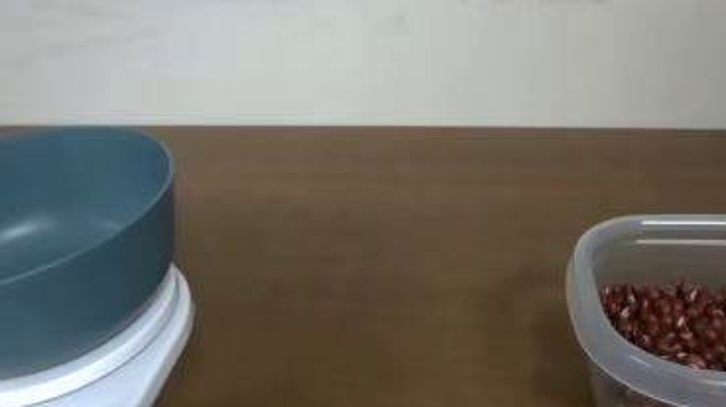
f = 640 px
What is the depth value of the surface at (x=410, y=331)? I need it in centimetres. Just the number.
36.0
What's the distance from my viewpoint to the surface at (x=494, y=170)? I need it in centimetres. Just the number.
52.9
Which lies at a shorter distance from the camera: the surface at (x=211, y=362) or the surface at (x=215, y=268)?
surface at (x=211, y=362)
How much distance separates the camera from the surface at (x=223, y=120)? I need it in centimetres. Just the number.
65.0
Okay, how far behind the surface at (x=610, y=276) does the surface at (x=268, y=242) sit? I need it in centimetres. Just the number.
14.5
